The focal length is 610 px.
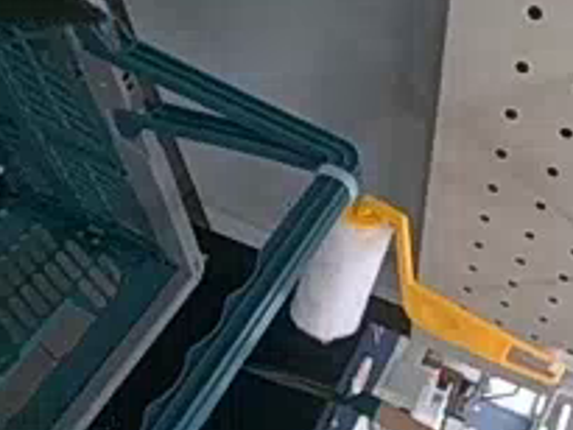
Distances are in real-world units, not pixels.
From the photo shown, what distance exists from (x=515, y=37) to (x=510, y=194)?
10.3 cm

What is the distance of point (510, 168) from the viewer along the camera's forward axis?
1.039ft

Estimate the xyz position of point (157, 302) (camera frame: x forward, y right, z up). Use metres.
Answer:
(0.368, -0.072, -0.051)

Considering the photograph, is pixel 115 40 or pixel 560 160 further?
pixel 560 160

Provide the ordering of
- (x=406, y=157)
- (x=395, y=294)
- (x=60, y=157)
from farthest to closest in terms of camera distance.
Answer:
(x=395, y=294) > (x=406, y=157) > (x=60, y=157)

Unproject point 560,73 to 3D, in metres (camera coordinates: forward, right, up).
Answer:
(0.257, 0.122, 0.064)

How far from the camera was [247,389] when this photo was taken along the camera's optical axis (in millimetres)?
1526

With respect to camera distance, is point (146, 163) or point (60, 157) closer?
point (146, 163)

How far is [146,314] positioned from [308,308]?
0.303 ft

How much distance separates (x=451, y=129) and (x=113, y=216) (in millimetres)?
203

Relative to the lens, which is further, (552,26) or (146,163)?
(146,163)

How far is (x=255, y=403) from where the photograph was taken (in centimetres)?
150.9

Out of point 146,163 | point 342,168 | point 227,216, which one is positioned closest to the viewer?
point 342,168

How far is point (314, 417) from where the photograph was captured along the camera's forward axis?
1486 mm

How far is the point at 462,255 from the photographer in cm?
40.0

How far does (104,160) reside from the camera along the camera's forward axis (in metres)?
0.33

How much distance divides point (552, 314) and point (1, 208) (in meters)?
0.37

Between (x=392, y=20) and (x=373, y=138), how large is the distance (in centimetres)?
9.8

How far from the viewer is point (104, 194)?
36.1 centimetres

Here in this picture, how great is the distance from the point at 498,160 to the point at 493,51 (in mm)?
68

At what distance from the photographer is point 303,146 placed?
0.24m

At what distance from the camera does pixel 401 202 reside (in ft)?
1.47

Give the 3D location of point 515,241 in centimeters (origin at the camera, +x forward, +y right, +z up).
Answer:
(35.8, 14.1, -1.6)
